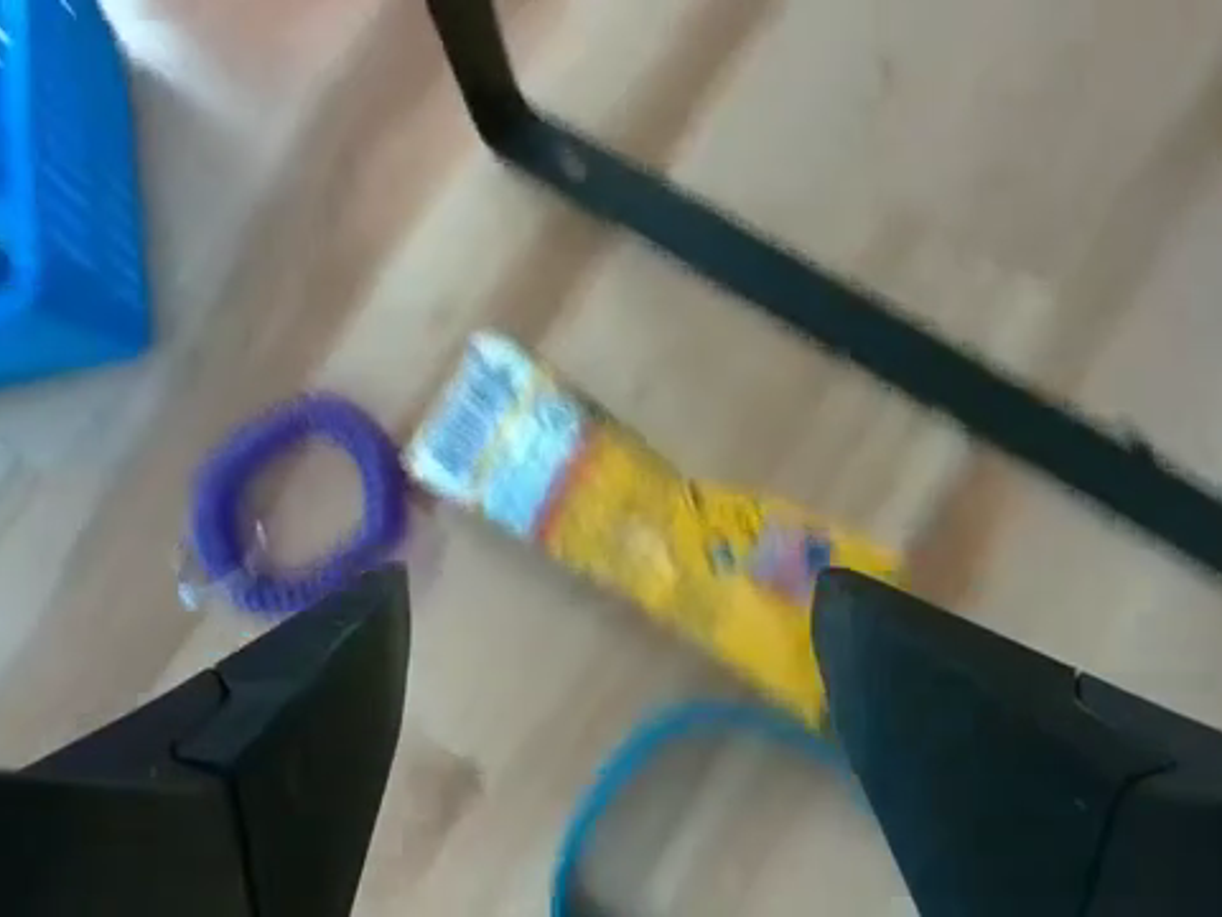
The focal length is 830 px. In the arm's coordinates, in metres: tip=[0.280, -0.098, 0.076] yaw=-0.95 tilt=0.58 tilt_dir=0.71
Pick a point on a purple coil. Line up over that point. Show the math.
Purple coil: pixel (316, 416)
Spot straight below the gripper: (597, 628)
Offset right in the image ≈ -0.065 m
Offset up in the image ≈ 0.049 m
Image right, in the arm's axes = (cos(yaw), sin(yaw)) = (cos(-0.95), sin(-0.95)) = (0.582, -0.813)
Image up, in the arm's axes = (-sin(yaw), cos(yaw)) = (0.813, 0.582)
Move = offset right × image right + offset up × image up = -0.065 × (0.582, -0.813) + 0.049 × (0.813, 0.582) = (0.002, 0.081) m
New position = tip + move = (0.280, -0.098) + (0.002, 0.081) = (0.282, -0.017) m
Distance to move = √(0.002² + 0.081²) = 0.081 m
Lined up before the move (within 0.02 m)? 0.081 ≥ 0.02, so no
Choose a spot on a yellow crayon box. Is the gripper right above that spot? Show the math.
Yellow crayon box: pixel (714, 551)
Spot straight below the gripper: (597, 628)
Offset right in the image ≈ 0.022 m
Offset up in the image ≈ 0.014 m
Image right, in the arm's axes = (cos(yaw), sin(yaw)) = (cos(-0.95), sin(-0.95)) = (0.582, -0.813)
Image up, in the arm's axes = (-sin(yaw), cos(yaw)) = (0.813, 0.582)
Move = offset right × image right + offset up × image up = 0.022 × (0.582, -0.813) + 0.014 × (0.813, 0.582) = (0.024, -0.010) m
New position = tip + move = (0.280, -0.098) + (0.024, -0.010) = (0.304, -0.108) m
Distance to move = √(0.024² + (-0.010)²) = 0.026 m
Lined up (within 0.02 m)? 0.026 ≥ 0.02, so no
